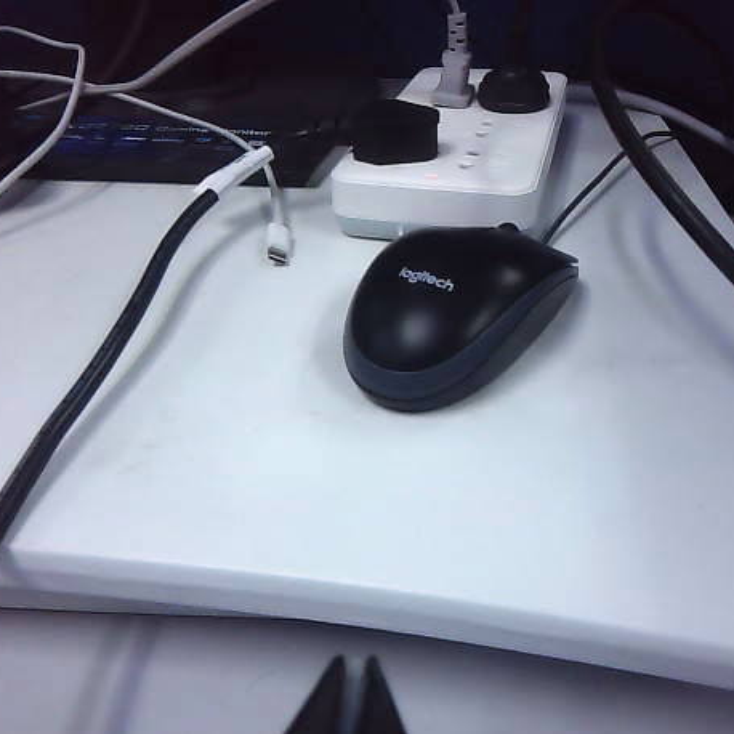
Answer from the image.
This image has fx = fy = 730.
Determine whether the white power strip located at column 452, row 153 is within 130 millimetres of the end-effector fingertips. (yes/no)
No
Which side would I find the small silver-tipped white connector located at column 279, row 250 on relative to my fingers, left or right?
Left
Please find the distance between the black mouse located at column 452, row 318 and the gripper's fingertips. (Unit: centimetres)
14.2 centimetres
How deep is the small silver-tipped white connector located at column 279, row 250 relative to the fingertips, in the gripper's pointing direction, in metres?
0.229 metres
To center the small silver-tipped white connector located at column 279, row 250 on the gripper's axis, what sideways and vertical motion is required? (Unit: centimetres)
Left by 5.6 centimetres, down by 3.2 centimetres
